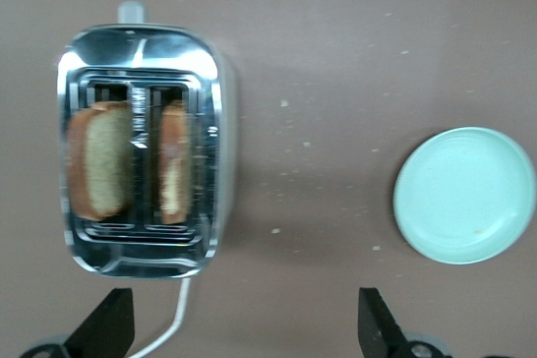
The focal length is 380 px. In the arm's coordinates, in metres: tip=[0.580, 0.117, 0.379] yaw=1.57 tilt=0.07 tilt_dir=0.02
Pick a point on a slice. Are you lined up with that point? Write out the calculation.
Slice: at (98, 130)
Going straight down, the gripper lands at: (263, 152)
Gap right in the picture ≈ -0.140 m
Gap up in the picture ≈ 0.057 m
Picture right, in the arm's axes = (cos(yaw), sin(yaw)) = (cos(1.57), sin(1.57)) = (0.001, 1.000)
Picture up, in the arm's axes = (-sin(yaw), cos(yaw)) = (-1.000, 0.001)
Move = gap right × picture right + gap up × picture up = -0.140 × (0.001, 1.000) + 0.057 × (-1.000, 0.001) = (-0.057, -0.140) m
Target = tip + move = (0.580, 0.117) + (-0.057, -0.140) = (0.523, -0.023) m
Length of the move = √((-0.057)² + (-0.140)²) = 0.151 m
Lined up (within 0.02 m)? 0.151 ≥ 0.02, so no
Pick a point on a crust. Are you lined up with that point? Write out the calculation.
Crust: at (79, 122)
Going straight down, the gripper lands at: (263, 152)
Gap right in the picture ≈ -0.149 m
Gap up in the picture ≈ 0.065 m
Picture right, in the arm's axes = (cos(yaw), sin(yaw)) = (cos(1.57), sin(1.57)) = (0.001, 1.000)
Picture up, in the arm's axes = (-sin(yaw), cos(yaw)) = (-1.000, 0.001)
Move = gap right × picture right + gap up × picture up = -0.149 × (0.001, 1.000) + 0.065 × (-1.000, 0.001) = (-0.065, -0.149) m
Target = tip + move = (0.580, 0.117) + (-0.065, -0.149) = (0.515, -0.032) m
Length of the move = √((-0.065)² + (-0.149)²) = 0.163 m
Lined up (within 0.02 m)? 0.163 ≥ 0.02, so no
